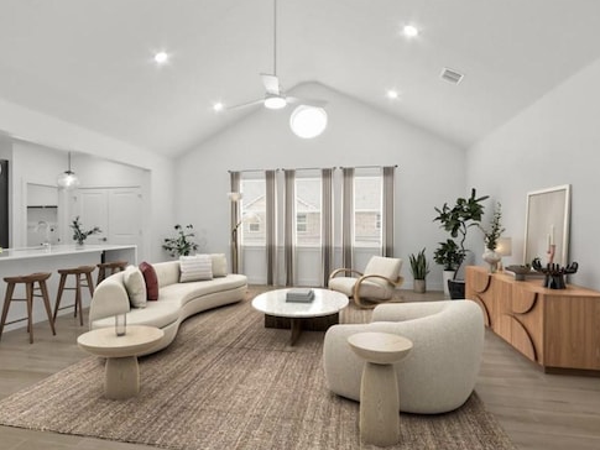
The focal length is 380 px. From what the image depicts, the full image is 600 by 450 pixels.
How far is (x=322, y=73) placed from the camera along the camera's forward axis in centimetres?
704

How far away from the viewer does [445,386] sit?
98.9 inches

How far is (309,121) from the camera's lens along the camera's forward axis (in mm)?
4325

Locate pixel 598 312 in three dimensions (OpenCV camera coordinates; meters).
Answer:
(2.41, 0.71, 3.24)

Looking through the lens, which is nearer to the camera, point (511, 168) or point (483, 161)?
point (511, 168)

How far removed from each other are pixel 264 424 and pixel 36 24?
4.05 m

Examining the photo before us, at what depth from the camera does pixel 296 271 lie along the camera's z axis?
778cm

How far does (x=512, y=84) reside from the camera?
446 cm

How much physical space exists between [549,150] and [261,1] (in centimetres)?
378

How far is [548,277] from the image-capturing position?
3.58 metres

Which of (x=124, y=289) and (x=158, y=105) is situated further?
(x=158, y=105)

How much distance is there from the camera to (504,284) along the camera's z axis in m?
4.19

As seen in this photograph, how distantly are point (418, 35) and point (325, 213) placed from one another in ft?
12.7

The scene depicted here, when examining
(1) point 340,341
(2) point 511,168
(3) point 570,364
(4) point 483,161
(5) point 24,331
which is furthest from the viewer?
(4) point 483,161

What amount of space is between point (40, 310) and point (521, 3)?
6.16 m

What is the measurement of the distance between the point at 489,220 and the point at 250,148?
4626mm

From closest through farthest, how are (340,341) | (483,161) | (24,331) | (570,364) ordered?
(340,341), (570,364), (24,331), (483,161)

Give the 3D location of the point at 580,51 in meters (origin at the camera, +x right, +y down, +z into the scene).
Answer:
(2.43, -1.51, 3.48)

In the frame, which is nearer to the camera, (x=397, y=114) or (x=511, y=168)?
(x=511, y=168)

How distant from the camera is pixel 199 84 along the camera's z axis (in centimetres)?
592

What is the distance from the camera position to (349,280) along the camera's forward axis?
5991 mm

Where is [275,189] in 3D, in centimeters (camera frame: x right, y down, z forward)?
(-52, -72, 773)

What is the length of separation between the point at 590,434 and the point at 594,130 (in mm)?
2528
